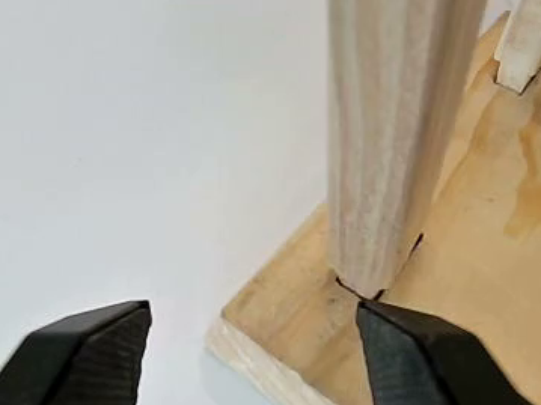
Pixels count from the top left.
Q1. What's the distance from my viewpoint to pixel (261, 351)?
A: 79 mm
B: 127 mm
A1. B

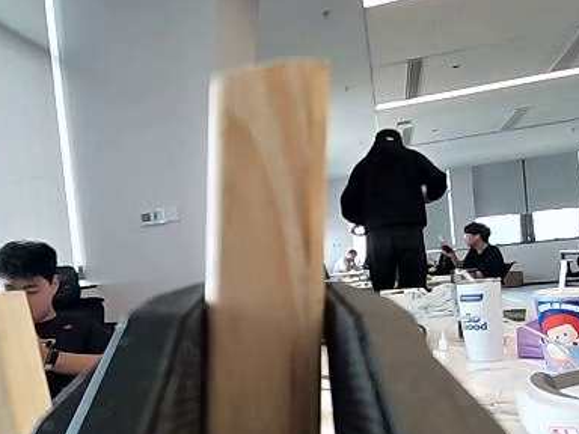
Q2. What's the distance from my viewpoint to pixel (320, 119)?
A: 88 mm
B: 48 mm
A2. A

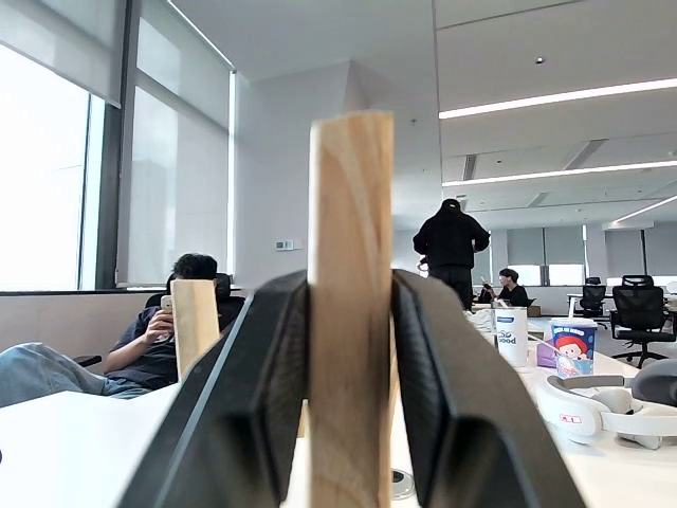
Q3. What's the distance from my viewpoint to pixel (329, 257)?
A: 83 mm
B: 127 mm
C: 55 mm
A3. A

